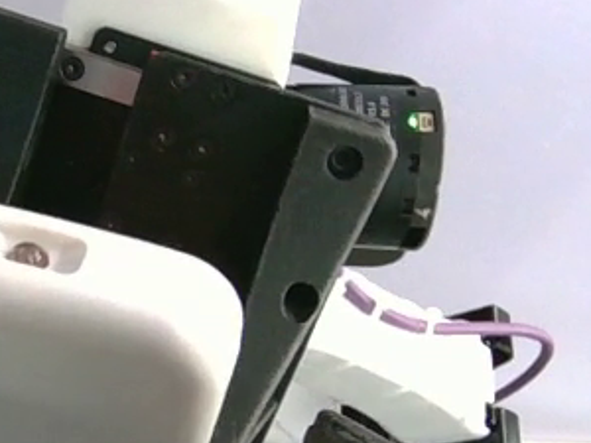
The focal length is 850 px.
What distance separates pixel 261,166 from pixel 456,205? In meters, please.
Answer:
About 0.616 m
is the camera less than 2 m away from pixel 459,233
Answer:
Yes
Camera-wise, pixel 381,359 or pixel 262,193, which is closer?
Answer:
Pixel 262,193
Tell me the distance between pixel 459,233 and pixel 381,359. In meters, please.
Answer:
About 0.403 m
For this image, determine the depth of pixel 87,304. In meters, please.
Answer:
About 0.095 m
